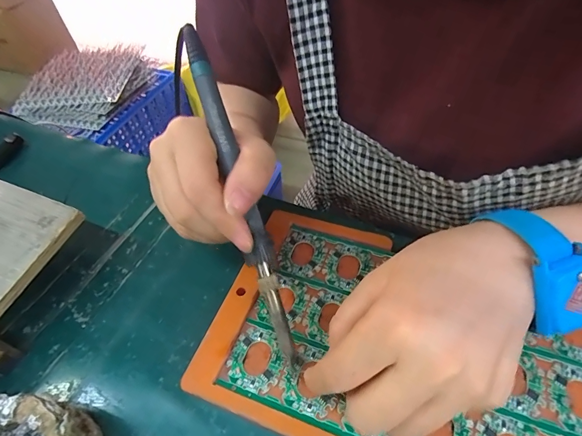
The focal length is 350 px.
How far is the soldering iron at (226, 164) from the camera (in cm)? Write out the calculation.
Edges: (178, 37), (289, 365)
True size across the view ≈ 19.8 cm
Size in pixels = √((289 − 178)² + (365 − 37)²) = 346 px
Depth = focal length × true size ÷ size in pixels = 350 × 19.8 ÷ 346 = 20.0 cm
